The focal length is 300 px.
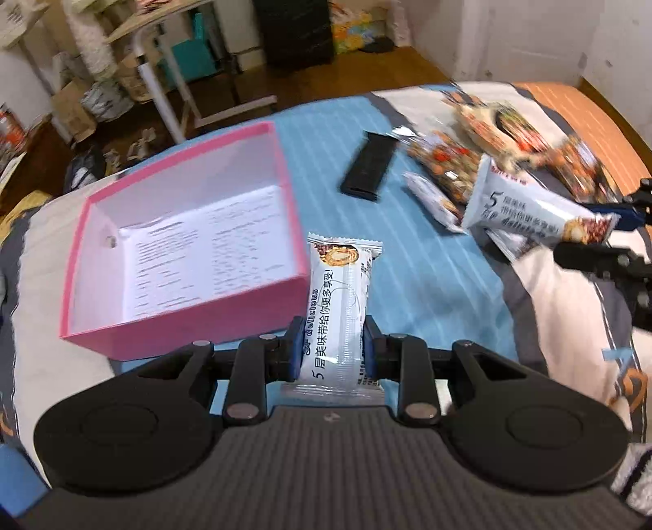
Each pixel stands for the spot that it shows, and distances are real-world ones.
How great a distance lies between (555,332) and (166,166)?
1.716ft

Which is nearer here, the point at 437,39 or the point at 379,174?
the point at 379,174

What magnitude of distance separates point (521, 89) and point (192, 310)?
75.1 centimetres

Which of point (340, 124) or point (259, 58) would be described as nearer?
point (340, 124)

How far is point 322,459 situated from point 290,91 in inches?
60.31

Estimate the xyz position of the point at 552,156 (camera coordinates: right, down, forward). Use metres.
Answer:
(0.358, -0.152, 0.374)

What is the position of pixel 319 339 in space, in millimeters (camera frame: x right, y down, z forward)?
(-5, 40, 135)

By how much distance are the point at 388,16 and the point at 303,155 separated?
1.620 m

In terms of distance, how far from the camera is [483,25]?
38.61 inches

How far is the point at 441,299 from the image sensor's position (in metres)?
0.325

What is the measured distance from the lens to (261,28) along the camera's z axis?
1.145 meters

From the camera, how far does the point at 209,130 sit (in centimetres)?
122.5

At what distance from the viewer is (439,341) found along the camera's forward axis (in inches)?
11.65

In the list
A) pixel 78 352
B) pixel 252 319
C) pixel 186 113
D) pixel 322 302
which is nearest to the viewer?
pixel 322 302

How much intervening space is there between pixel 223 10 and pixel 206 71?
368 mm

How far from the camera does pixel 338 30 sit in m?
1.351

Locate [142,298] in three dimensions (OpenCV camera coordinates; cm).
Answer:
(-26.0, 6.6, 36.2)

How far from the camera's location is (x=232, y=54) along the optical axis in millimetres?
1349

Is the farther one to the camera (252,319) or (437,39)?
(437,39)

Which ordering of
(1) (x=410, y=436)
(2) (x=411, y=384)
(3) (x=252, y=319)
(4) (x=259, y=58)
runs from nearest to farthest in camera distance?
(1) (x=410, y=436)
(2) (x=411, y=384)
(3) (x=252, y=319)
(4) (x=259, y=58)

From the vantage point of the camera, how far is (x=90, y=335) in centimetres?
23.4

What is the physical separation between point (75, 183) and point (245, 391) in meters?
1.108

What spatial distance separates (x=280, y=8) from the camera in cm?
107.3
